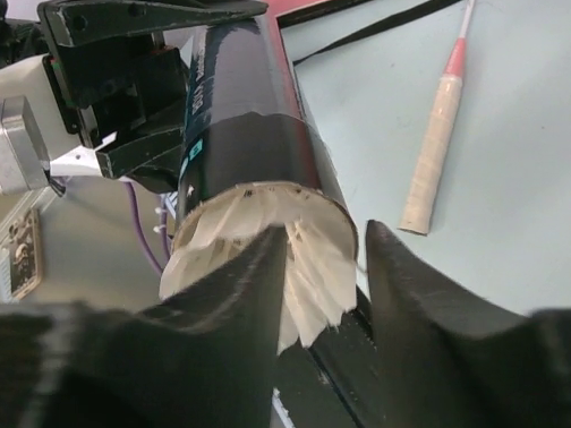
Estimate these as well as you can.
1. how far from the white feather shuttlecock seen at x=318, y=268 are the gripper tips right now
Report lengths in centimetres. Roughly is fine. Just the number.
2
